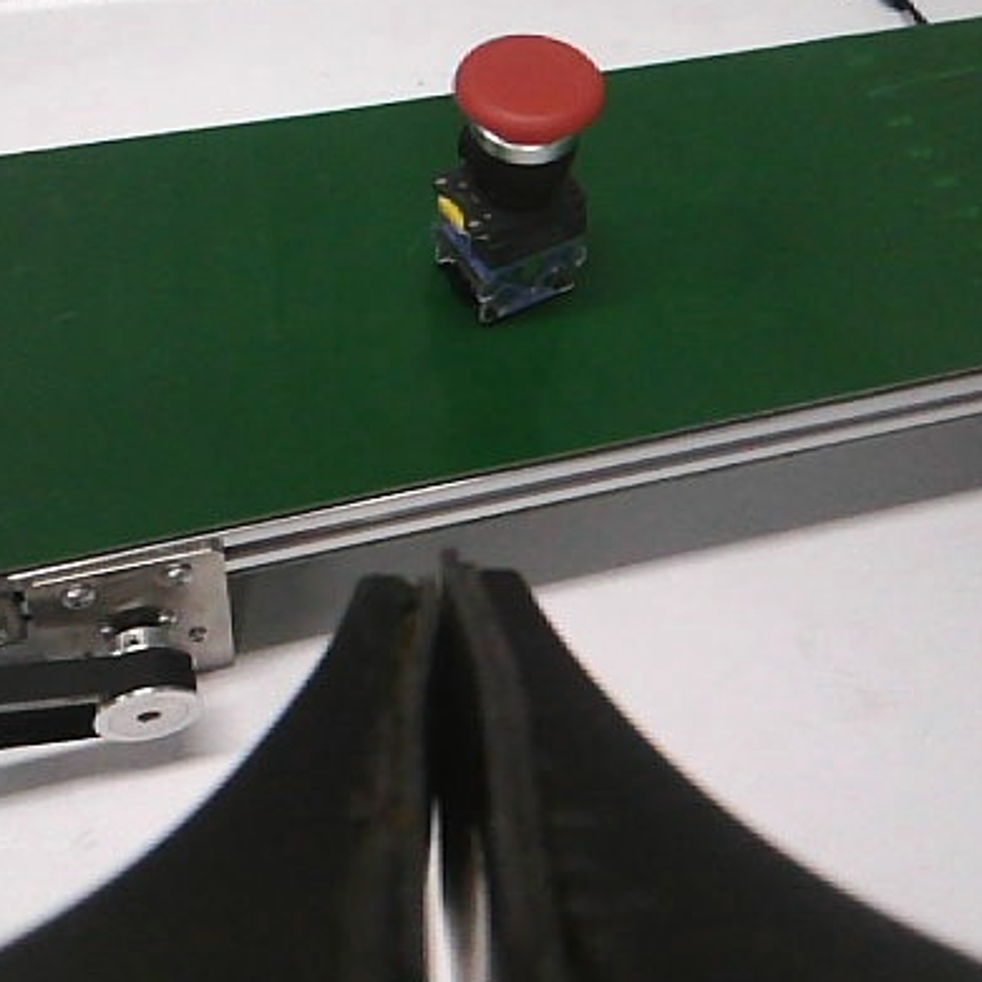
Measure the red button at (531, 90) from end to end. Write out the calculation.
True size ≈ 3.6 cm
Endpoints: (457, 90), (603, 90)
Apparent size = 603 − 457 = 146 px
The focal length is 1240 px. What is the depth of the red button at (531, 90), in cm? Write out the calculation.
Depth = focal length × true size / apparent size = 1240 × 3.6 / 146 = 30.6 cm
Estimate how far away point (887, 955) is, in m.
0.06
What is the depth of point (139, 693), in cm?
31.5
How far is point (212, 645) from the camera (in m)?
0.35
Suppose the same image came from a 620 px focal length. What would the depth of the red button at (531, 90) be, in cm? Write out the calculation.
Depth = focal length × true size / apparent size = 620 × 3.6 / 146 = 15.3 cm
